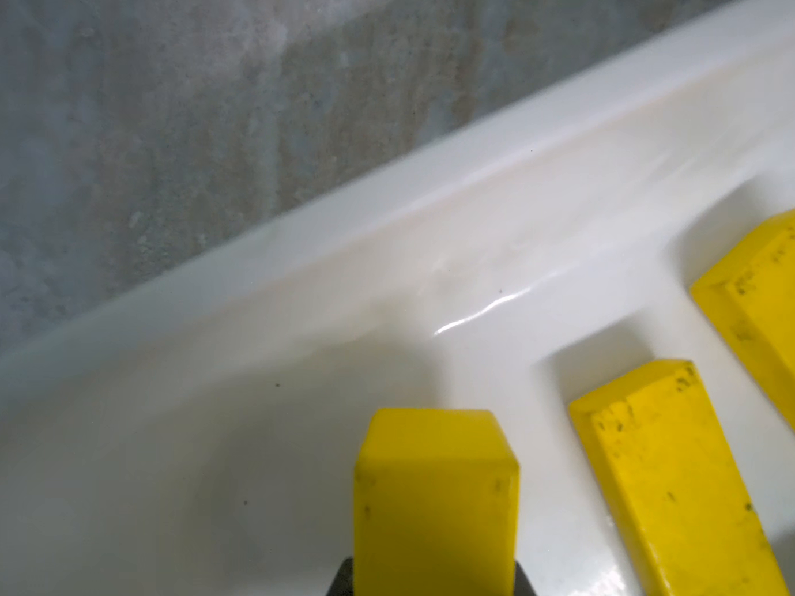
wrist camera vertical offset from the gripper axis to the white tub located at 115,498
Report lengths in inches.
up by 0.2 in
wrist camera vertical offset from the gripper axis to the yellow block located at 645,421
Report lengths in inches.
up by 1.2 in
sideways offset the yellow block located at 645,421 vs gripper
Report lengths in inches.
right by 2.1 in
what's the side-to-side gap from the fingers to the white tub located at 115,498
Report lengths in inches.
left by 3.4 in
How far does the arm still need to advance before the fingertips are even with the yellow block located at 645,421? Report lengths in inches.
0.6 in
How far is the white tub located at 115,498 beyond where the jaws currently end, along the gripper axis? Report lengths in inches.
0.7 in
